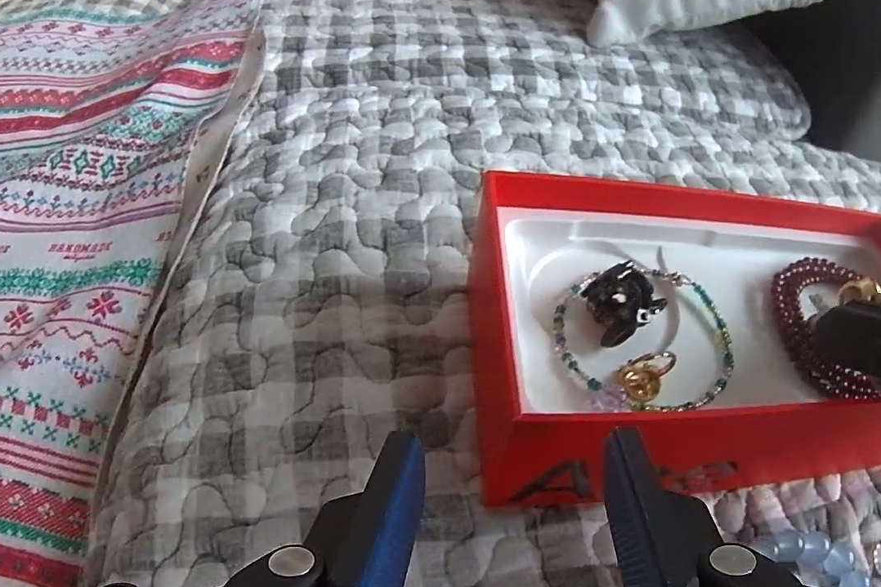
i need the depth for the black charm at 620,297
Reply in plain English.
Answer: 18 cm from the camera.
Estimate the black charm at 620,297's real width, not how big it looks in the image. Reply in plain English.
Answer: It's about 2 cm across.
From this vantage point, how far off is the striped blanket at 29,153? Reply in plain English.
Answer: It's about 30 cm away.
